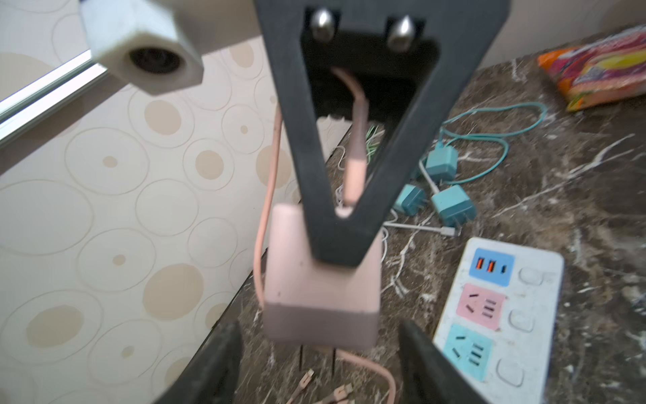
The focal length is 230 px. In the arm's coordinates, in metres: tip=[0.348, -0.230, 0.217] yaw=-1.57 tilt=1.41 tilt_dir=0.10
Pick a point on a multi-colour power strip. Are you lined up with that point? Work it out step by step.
Multi-colour power strip: pixel (496, 322)
Spot straight below the gripper: (318, 332)
Gap right in the picture ≈ 0.082 m
Gap up in the picture ≈ 0.055 m
Picture right, in the arm's axes = (cos(yaw), sin(yaw)) = (cos(-1.57), sin(-1.57)) = (0.001, -1.000)
Picture up, in the arm's axes = (-sin(yaw), cos(yaw)) = (1.000, 0.001)
Move = gap right * picture right + gap up * picture up = 0.082 * (0.001, -1.000) + 0.055 * (1.000, 0.001) = (0.055, -0.082) m
Target = tip + move = (0.348, -0.230) + (0.055, -0.082) = (0.403, -0.312) m
Distance to move = sqrt(0.055^2 + (-0.082)^2) = 0.099 m
Lined up (within 0.02 m)? 0.099 >= 0.02, so no
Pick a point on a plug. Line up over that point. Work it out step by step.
Plug: pixel (411, 198)
Spot straight below the gripper: (318, 332)
Gap right in the picture ≈ 0.067 m
Gap up in the picture ≈ 0.242 m
Picture right, in the arm's axes = (cos(yaw), sin(yaw)) = (cos(-1.57), sin(-1.57)) = (0.001, -1.000)
Picture up, in the arm's axes = (-sin(yaw), cos(yaw)) = (1.000, 0.001)
Move = gap right * picture right + gap up * picture up = 0.067 * (0.001, -1.000) + 0.242 * (1.000, 0.001) = (0.242, -0.067) m
Target = tip + move = (0.348, -0.230) + (0.242, -0.067) = (0.590, -0.297) m
Distance to move = sqrt(0.242^2 + (-0.067)^2) = 0.251 m
Lined up before the move (within 0.02 m)? 0.251 >= 0.02, so no
